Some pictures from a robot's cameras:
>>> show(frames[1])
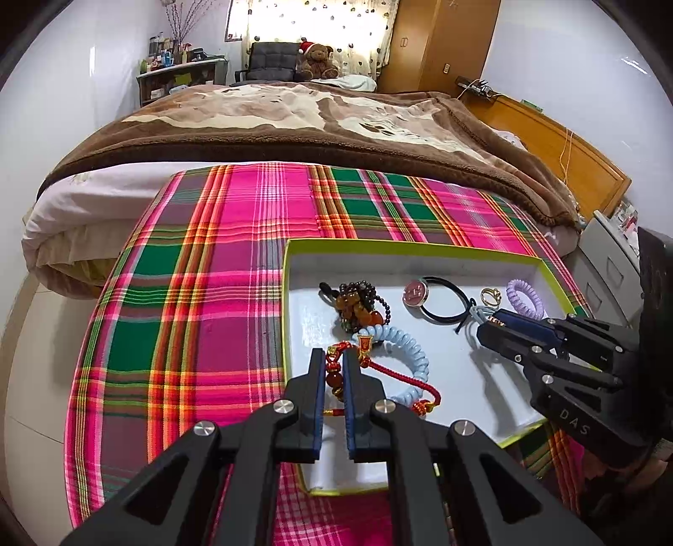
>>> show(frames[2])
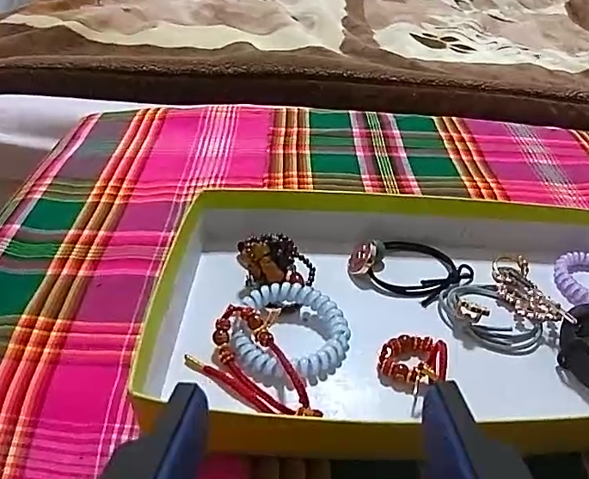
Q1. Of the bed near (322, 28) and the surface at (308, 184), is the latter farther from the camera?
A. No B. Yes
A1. A

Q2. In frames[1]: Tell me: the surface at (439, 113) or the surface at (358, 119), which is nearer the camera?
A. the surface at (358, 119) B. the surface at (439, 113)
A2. A

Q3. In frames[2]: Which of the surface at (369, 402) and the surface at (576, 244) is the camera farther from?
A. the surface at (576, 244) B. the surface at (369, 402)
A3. A

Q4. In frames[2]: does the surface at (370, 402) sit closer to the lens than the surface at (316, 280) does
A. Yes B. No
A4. A

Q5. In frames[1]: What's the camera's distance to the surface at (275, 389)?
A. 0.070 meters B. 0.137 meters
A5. B

